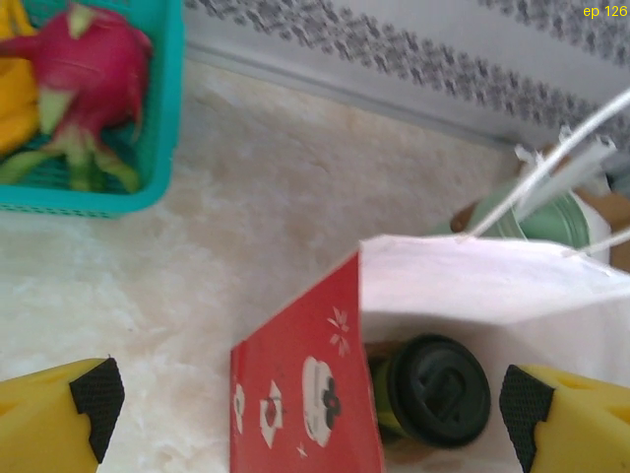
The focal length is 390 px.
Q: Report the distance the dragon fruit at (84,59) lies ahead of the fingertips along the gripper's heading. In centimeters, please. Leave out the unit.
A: 28.6
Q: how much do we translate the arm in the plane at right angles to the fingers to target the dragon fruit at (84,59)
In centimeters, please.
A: left by 19.2 and up by 6.7
